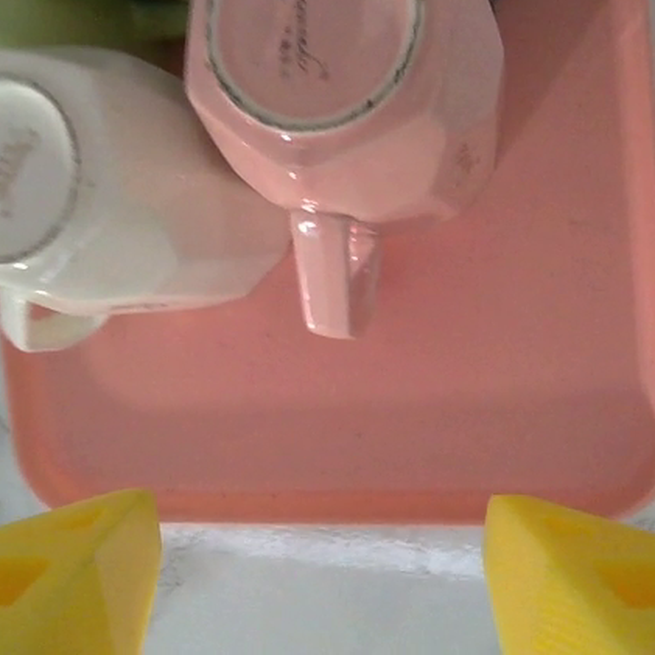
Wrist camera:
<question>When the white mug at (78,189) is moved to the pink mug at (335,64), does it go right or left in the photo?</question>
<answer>Right.</answer>
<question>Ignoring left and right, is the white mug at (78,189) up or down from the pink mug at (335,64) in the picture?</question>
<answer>Down.</answer>
